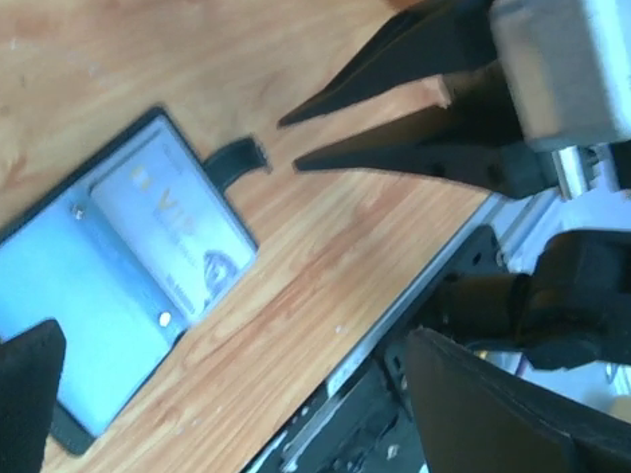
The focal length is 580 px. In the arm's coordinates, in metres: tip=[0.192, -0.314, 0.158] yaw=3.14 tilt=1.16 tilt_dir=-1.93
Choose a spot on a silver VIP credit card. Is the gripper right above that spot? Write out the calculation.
Silver VIP credit card: at (163, 207)
Where the gripper would land: (32, 340)
Gap right in the image ≈ 0.056 m
Gap up in the image ≈ 0.069 m
Image right, in the arm's axes = (cos(yaw), sin(yaw)) = (cos(3.14), sin(3.14)) = (-1.000, 0.002)
Image up, in the arm's axes = (-sin(yaw), cos(yaw)) = (-0.002, -1.000)
Move = gap right × image right + gap up × image up = 0.056 × (-1.000, 0.002) + 0.069 × (-0.002, -1.000) = (-0.056, -0.069) m
New position = tip + move = (0.192, -0.314) + (-0.056, -0.069) = (0.136, -0.383) m
Distance to move = √((-0.056)² + (-0.069)²) = 0.089 m
Lined up (within 0.02 m)? 0.089 ≥ 0.02, so no
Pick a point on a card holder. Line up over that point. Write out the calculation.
Card holder: at (122, 255)
Where the gripper would land: (32, 340)
Gap right in the image ≈ 0.038 m
Gap up in the image ≈ 0.042 m
Image right, in the arm's axes = (cos(yaw), sin(yaw)) = (cos(3.14), sin(3.14)) = (-1.000, 0.002)
Image up, in the arm's axes = (-sin(yaw), cos(yaw)) = (-0.002, -1.000)
Move = gap right × image right + gap up × image up = 0.038 × (-1.000, 0.002) + 0.042 × (-0.002, -1.000) = (-0.038, -0.042) m
New position = tip + move = (0.192, -0.314) + (-0.038, -0.042) = (0.154, -0.356) m
Distance to move = √((-0.038)² + (-0.042)²) = 0.057 m
Already lined up (within 0.02 m)? 0.057 ≥ 0.02, so no
